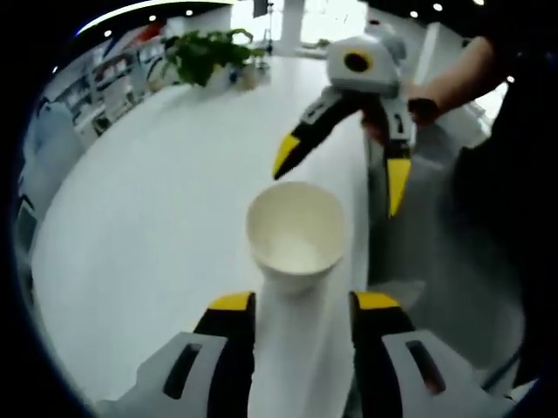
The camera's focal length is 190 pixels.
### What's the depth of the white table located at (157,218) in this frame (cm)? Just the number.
23.6

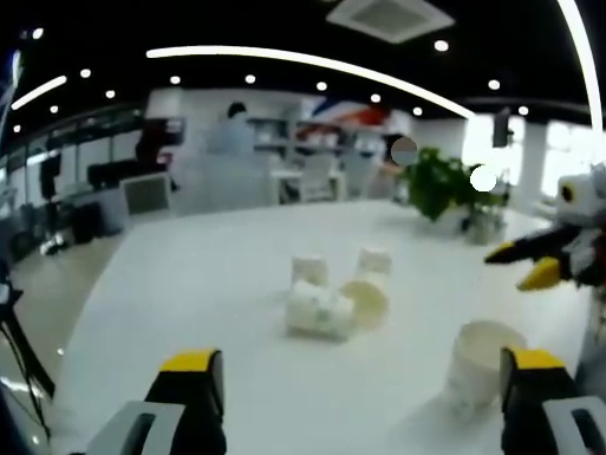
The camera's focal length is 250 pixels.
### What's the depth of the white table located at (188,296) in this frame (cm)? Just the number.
42.3

